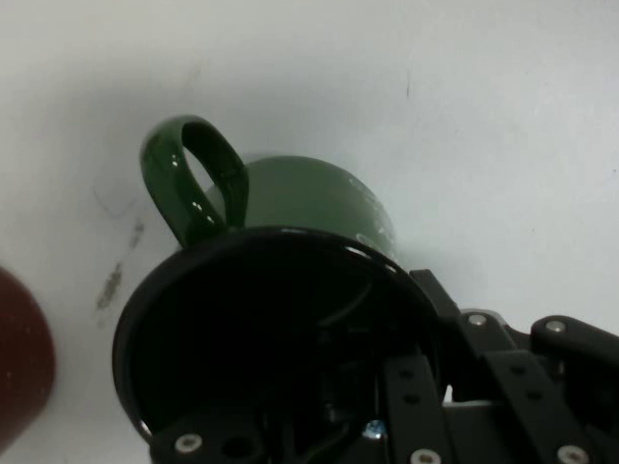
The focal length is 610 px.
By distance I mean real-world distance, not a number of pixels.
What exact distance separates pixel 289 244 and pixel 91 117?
5.02 inches

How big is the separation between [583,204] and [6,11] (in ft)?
0.750

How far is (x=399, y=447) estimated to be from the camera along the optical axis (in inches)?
3.80

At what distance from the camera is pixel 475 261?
0.244m

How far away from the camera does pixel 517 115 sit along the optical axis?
0.763ft

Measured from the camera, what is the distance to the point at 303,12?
22.7cm

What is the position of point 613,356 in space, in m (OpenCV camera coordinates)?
(0.064, 0.026, 0.131)

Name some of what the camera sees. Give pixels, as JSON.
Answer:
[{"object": "dark green glossy handled mug", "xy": [288, 255]}]

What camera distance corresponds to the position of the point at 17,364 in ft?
0.756

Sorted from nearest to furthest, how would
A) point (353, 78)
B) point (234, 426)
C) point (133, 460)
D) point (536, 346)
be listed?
1. point (234, 426)
2. point (536, 346)
3. point (353, 78)
4. point (133, 460)

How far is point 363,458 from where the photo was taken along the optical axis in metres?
0.103

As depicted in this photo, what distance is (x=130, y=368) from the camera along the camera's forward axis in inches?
6.22

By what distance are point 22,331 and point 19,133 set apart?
0.076 meters

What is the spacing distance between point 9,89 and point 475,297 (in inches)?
7.76

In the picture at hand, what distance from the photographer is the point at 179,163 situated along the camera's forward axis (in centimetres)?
15.0

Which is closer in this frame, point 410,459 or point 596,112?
point 410,459

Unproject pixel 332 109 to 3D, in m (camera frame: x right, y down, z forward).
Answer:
(0.009, -0.046, 0.234)

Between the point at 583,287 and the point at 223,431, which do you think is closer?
the point at 223,431
